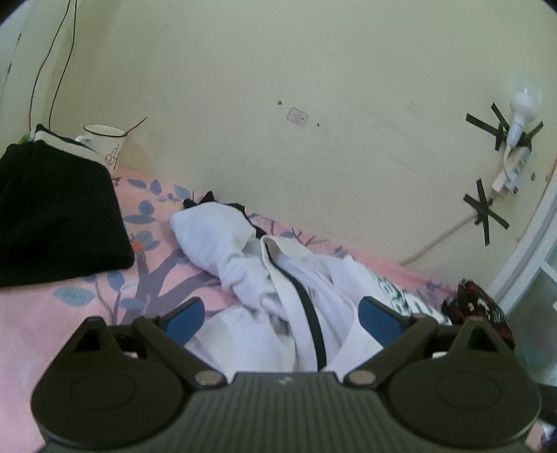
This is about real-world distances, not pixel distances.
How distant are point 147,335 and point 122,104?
0.491 meters

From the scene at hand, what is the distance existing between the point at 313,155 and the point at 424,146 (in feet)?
0.763

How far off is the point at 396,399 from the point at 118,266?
0.909 ft

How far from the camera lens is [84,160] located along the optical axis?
249 millimetres

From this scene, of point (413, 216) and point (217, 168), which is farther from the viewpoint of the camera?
point (413, 216)

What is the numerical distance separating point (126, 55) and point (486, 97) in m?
0.755

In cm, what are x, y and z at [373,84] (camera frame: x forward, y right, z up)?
(39.2, 15.9, 28.4)

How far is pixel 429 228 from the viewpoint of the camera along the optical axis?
535 millimetres

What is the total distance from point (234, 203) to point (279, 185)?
0.093 meters

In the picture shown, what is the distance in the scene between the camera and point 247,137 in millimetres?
435

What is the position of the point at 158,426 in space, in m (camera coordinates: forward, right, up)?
(0.039, -0.026, -0.039)

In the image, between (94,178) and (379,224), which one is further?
(379,224)

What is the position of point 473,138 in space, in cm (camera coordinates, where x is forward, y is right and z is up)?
(43.3, 41.8, 22.7)

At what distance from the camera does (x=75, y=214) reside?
198 millimetres

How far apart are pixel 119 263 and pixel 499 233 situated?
2.781 ft

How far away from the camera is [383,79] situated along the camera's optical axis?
1.269ft

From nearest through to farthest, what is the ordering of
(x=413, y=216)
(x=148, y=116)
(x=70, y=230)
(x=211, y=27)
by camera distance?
(x=70, y=230) → (x=211, y=27) → (x=148, y=116) → (x=413, y=216)

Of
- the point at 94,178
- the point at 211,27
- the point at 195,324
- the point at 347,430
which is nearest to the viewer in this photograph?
the point at 347,430

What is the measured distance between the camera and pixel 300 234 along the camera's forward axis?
1.723ft

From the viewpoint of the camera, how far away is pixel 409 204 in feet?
1.665

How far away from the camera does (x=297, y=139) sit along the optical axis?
44.2 centimetres

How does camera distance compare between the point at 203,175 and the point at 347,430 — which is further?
the point at 203,175

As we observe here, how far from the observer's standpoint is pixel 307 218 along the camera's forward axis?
0.517 metres
